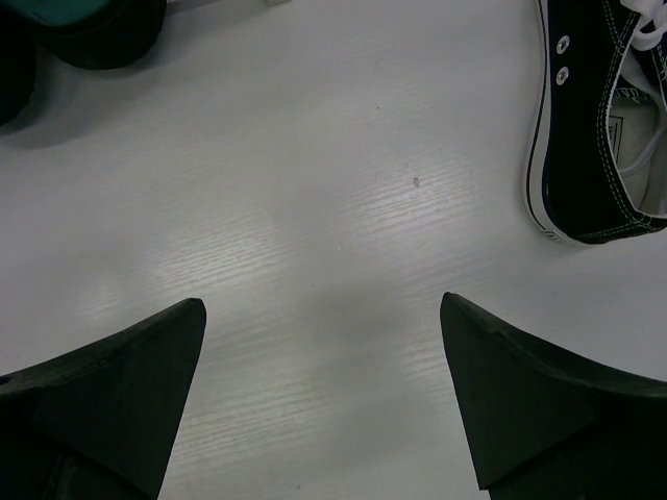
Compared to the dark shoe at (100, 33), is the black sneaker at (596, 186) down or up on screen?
Down.
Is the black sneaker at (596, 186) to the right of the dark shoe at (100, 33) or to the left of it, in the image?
Right.
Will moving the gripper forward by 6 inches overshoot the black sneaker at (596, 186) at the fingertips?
Yes.
